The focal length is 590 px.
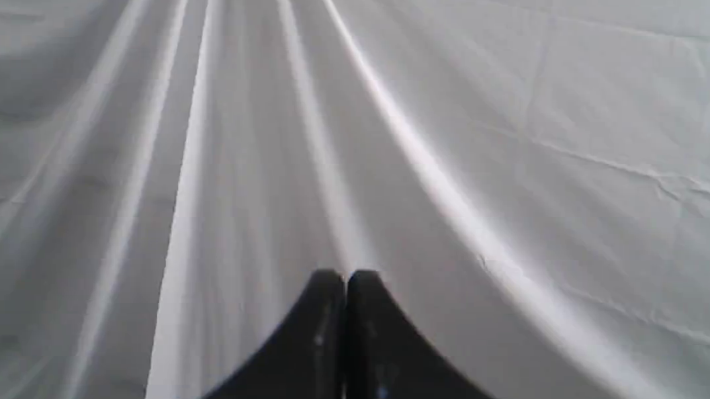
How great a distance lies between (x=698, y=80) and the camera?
2.938 ft

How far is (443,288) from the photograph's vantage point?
3.601ft

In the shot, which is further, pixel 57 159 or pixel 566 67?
pixel 57 159

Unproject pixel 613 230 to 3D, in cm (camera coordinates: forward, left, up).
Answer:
(98.2, -42.0, -5.0)

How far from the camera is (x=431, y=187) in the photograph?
105.6 centimetres

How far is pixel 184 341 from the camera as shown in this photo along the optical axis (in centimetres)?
128.2

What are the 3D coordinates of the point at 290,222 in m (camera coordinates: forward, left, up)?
(1.168, 0.128, -0.046)

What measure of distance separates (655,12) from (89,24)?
1.021 metres

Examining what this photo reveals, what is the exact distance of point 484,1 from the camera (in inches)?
38.11

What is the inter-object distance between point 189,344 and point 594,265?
0.834 m

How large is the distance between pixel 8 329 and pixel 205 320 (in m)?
0.469

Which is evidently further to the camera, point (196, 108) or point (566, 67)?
point (196, 108)

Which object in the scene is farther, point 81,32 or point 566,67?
point 81,32

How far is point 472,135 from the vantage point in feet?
3.366

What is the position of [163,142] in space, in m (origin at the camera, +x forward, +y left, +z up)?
(1.196, 0.389, 0.116)

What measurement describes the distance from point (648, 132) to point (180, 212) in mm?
866

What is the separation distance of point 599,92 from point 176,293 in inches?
35.56

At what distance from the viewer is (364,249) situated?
3.720 feet

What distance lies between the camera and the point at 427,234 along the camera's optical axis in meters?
1.084

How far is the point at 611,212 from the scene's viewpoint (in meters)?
0.976

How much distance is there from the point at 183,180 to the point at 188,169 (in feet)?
0.087
